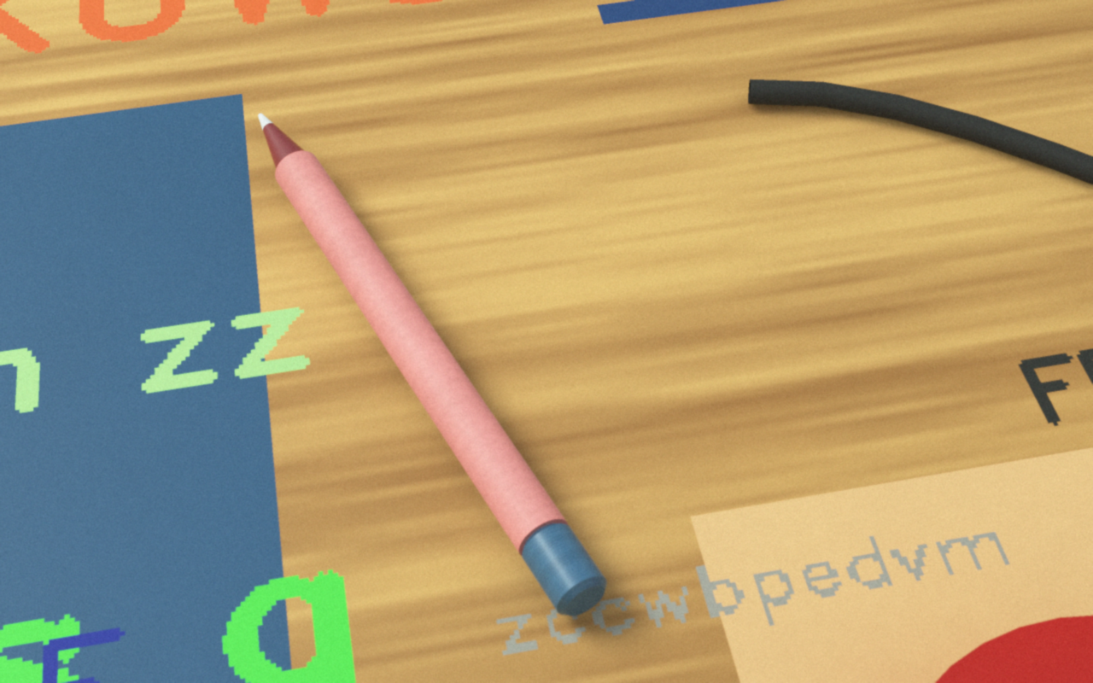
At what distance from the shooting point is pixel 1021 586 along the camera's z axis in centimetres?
22.3

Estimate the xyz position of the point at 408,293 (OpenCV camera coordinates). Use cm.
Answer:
(-2.4, -0.8, 25.5)

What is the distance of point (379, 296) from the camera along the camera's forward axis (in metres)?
0.252

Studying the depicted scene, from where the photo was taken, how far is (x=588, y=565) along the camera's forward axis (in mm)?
218

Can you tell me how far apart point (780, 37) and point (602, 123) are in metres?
0.047

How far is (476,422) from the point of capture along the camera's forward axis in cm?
23.4

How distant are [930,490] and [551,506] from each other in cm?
6.2

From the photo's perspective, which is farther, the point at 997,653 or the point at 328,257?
the point at 328,257

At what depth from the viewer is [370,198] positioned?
28.0 centimetres

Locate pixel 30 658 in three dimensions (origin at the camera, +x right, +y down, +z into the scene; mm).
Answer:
(-78, 48, 218)

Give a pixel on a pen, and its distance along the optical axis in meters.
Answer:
(440, 383), 0.239 meters

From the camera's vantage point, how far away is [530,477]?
0.748ft

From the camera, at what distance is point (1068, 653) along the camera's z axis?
7.69 inches

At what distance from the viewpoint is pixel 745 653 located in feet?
0.711

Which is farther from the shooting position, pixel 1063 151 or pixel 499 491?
pixel 1063 151

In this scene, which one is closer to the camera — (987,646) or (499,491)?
(987,646)

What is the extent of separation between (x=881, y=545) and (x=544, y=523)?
0.176ft

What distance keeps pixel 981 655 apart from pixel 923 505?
4.1 centimetres
